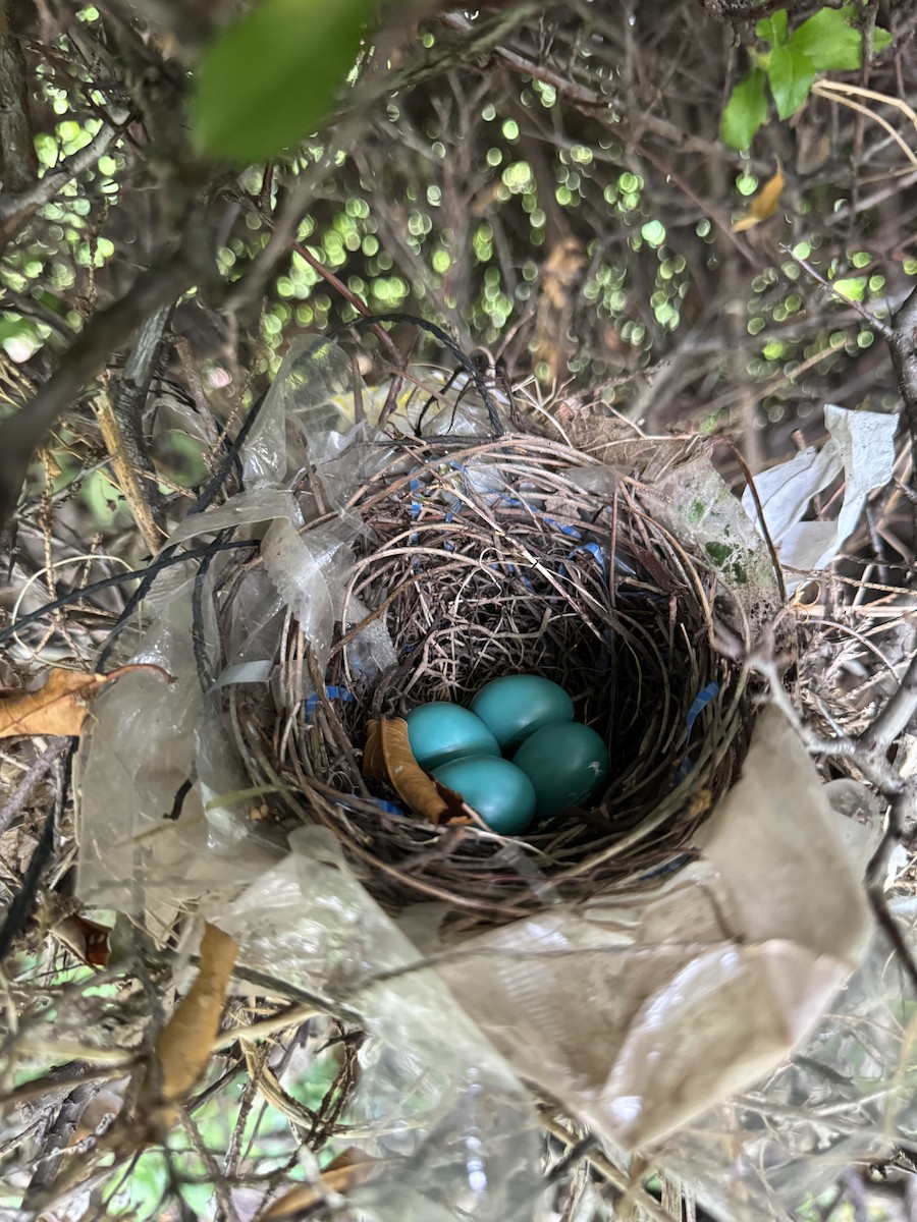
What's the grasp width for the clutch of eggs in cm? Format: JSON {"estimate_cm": 5}
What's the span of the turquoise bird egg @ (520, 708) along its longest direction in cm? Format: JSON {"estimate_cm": 3}
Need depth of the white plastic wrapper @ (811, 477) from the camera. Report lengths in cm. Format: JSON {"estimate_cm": 28}
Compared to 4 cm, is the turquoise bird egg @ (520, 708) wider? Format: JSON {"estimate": false}
